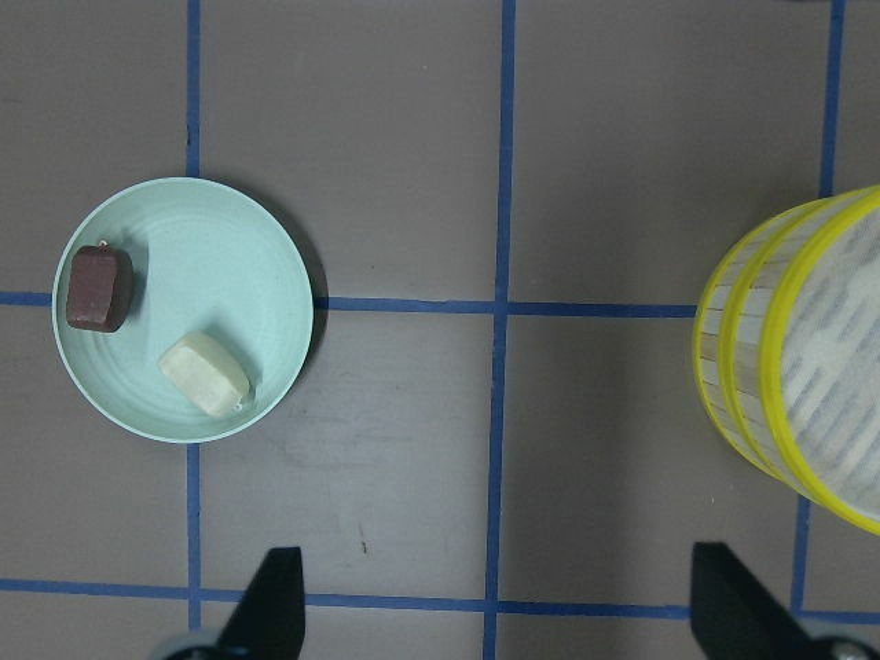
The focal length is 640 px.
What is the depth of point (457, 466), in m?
0.501
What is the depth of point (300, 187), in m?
0.492
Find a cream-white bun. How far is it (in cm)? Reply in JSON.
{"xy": [208, 376], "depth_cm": 45.9}
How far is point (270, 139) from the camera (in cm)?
49.1
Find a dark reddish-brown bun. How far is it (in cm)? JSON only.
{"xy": [96, 288], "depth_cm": 45.9}
